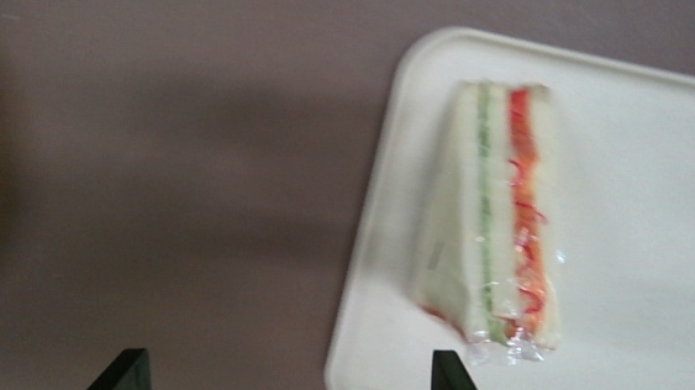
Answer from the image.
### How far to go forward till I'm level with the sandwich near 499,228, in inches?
approximately 2.7 inches

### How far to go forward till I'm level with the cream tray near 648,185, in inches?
approximately 5.0 inches

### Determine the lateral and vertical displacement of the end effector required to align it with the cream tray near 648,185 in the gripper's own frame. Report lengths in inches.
8.0 inches to the right, then 1.7 inches up

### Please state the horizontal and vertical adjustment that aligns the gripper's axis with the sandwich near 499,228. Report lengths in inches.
3.7 inches to the right, then 1.2 inches up

